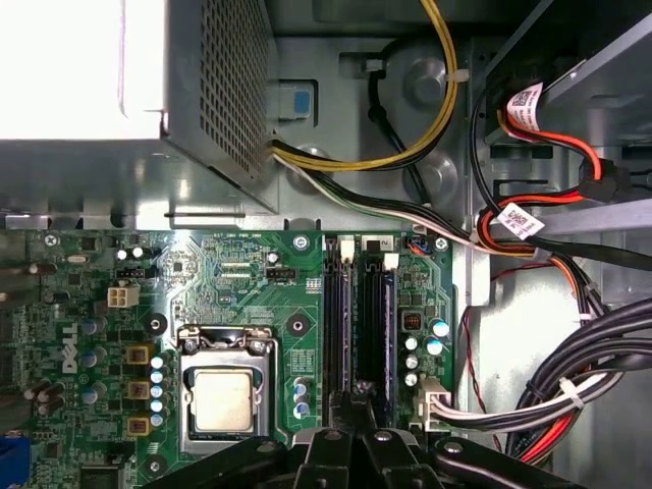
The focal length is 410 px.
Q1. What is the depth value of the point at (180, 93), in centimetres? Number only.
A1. 7.6

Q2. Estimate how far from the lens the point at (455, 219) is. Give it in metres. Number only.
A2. 0.218

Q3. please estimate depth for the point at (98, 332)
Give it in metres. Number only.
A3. 0.211

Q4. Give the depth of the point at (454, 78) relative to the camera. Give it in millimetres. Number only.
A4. 161

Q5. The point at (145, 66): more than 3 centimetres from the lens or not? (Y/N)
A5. Y

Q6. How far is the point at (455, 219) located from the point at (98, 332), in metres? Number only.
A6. 0.199

